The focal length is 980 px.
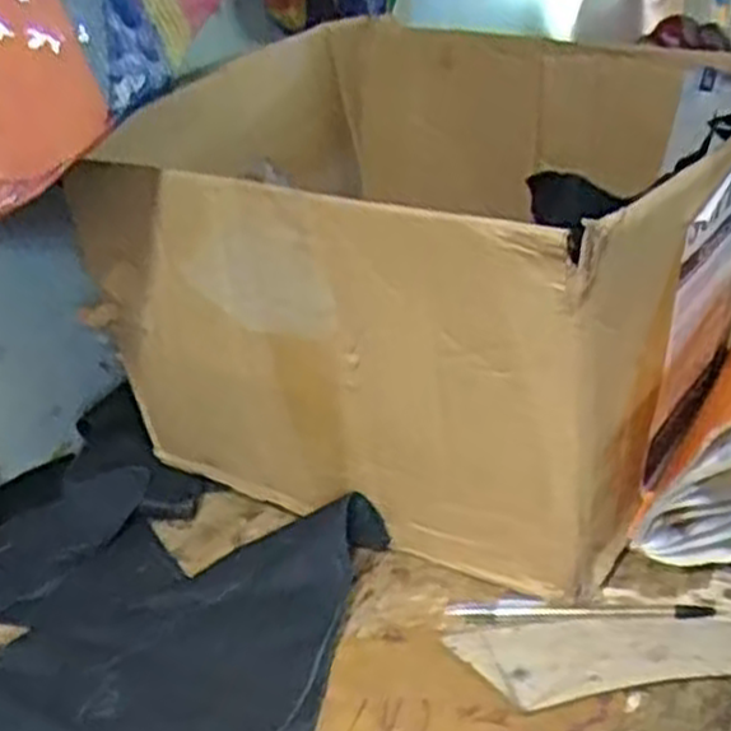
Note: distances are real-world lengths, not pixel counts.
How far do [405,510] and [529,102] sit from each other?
1.104 ft

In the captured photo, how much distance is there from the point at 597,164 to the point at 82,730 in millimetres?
542

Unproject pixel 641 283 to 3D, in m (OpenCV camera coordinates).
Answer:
(0.140, -0.042, 0.489)

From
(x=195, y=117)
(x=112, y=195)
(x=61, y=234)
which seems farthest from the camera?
(x=195, y=117)

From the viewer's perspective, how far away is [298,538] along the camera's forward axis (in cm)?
60.2

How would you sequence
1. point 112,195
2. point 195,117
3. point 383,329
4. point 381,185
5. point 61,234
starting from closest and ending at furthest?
point 383,329, point 112,195, point 61,234, point 195,117, point 381,185

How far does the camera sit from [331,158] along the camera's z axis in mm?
821

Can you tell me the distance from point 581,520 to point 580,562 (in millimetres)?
31

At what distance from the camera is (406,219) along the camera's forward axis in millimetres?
467

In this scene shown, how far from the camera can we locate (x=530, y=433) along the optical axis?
501mm

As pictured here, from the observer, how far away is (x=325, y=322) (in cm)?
53.6

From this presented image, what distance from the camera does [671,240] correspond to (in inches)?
19.35

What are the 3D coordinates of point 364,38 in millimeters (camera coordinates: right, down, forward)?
(0, -261, 794)

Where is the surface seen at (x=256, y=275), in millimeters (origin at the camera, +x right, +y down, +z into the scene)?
(-61, -50, 557)

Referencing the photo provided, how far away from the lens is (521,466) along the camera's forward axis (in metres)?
0.518

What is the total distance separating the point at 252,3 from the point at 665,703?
2.147 ft

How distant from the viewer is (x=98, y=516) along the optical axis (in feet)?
2.181

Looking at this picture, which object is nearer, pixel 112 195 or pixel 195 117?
pixel 112 195

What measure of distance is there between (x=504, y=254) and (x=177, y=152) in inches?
15.72

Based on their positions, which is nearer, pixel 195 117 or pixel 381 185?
pixel 195 117

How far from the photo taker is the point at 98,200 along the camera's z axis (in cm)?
61.3

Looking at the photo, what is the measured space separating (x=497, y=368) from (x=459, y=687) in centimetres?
16.8

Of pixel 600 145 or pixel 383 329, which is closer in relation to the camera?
pixel 383 329
